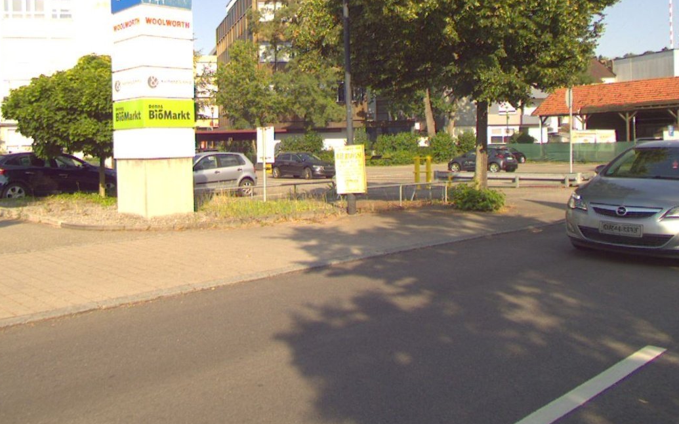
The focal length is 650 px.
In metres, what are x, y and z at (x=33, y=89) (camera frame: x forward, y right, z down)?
(13.14, -6.64, -2.52)

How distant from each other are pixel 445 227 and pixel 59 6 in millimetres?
50931

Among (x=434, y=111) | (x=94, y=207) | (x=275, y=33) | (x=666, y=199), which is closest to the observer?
(x=666, y=199)

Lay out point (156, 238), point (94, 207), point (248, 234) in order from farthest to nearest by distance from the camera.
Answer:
1. point (94, 207)
2. point (248, 234)
3. point (156, 238)

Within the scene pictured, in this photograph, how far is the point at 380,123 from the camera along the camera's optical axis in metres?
69.8

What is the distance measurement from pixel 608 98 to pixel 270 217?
54818 mm

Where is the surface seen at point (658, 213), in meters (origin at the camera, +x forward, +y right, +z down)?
(8.23, 3.56, -0.03)

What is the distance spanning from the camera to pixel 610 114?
6662cm

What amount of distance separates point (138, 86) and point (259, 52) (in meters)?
54.5

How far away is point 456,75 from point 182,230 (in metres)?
5.88

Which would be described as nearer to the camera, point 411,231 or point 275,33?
point 411,231

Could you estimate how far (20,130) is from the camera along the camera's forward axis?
14.3 meters

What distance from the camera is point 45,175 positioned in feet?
53.5

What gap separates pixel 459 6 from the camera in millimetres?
11878

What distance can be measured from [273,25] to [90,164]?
38.9m

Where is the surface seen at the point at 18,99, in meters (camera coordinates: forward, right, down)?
(13.57, -7.20, -2.37)

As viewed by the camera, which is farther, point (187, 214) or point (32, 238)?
point (187, 214)

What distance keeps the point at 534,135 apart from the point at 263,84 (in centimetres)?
2860

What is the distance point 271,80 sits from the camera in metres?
63.8

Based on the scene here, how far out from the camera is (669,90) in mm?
56054

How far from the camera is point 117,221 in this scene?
34.5 ft

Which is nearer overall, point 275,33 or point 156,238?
point 156,238

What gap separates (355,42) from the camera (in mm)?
13915
